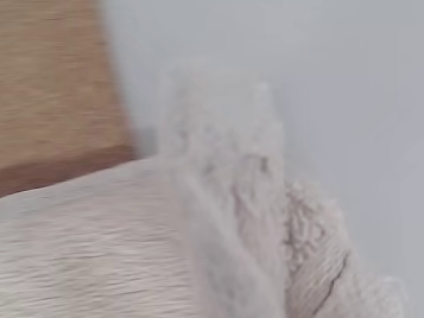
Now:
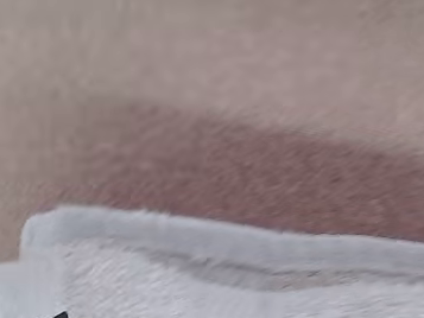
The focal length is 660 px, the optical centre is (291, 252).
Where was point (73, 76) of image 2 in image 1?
out of view
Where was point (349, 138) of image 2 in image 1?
out of view
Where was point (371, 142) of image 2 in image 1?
out of view
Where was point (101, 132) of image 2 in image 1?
out of view
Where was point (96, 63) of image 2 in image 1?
out of view
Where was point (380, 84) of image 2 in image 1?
out of view
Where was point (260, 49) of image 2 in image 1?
out of view
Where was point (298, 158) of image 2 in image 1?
out of view
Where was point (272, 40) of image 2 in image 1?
out of view
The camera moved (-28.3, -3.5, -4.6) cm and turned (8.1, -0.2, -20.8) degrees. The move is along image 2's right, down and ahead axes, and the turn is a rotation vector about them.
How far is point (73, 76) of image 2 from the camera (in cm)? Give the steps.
In image 1: out of view, so can't triangulate
Depth by eye ≈ 20.7 cm
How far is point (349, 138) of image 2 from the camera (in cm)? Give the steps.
In image 1: out of view, so can't triangulate
Depth by eye ≈ 20.9 cm
